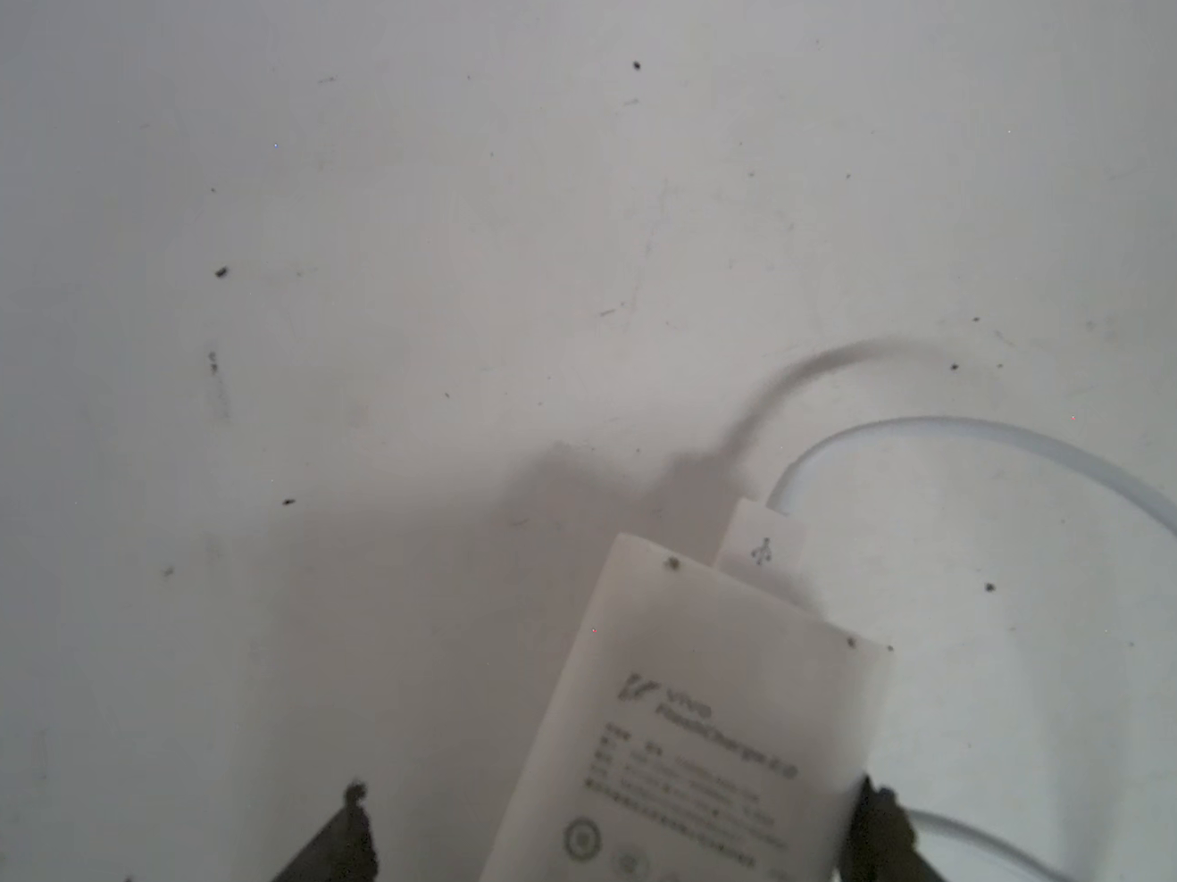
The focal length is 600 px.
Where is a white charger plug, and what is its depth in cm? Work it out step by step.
Location: (694, 754)
Edge pixels: (529, 753), (833, 867)
Size in pixels = sqrt((833 - 529)^2 + (867 - 753)^2) = 325 px
Real size ≈ 4.5 cm
Distance from the camera = focal length * real size / size in pixels = 600 * 4.5 / 325 = 8.3 cm
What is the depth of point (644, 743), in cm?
8.5
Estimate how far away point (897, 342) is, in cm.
12.2
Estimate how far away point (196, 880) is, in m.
0.105
